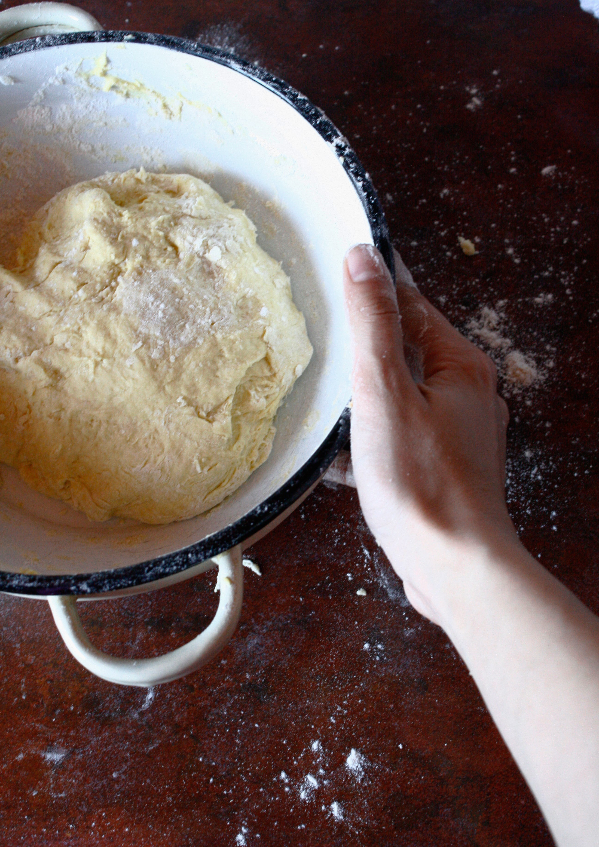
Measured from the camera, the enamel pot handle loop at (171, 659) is 29.1 centimeters away.
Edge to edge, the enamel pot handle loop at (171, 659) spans 8.0 centimeters.
